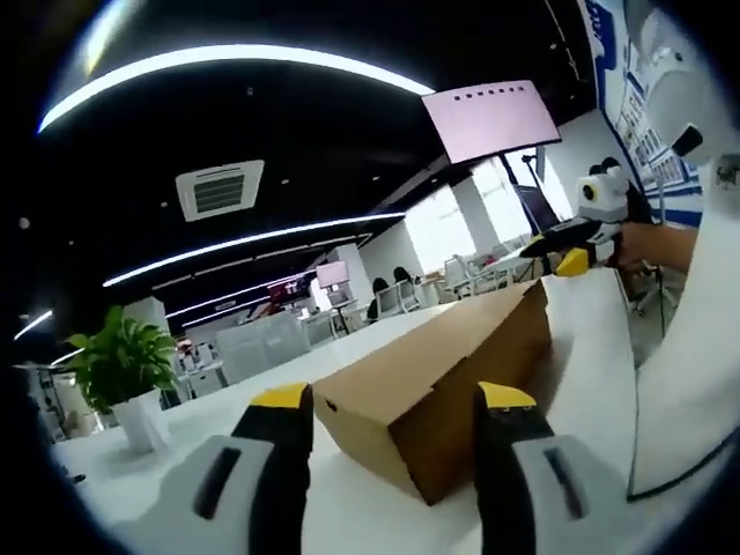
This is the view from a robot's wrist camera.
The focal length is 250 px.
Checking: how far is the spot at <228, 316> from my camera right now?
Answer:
5.01m
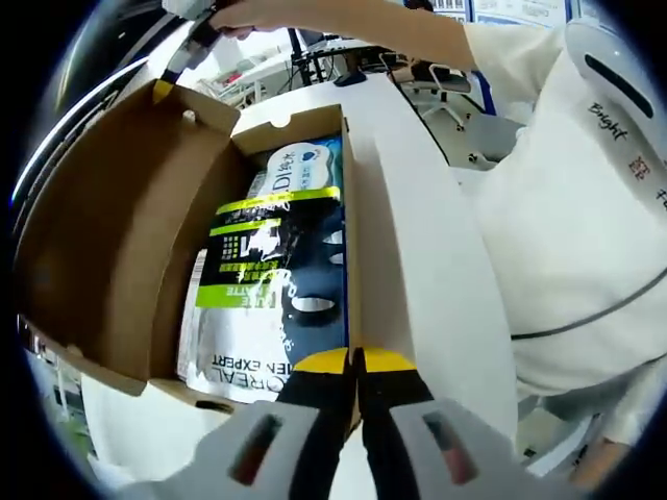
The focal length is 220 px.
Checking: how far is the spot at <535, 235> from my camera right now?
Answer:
0.16m
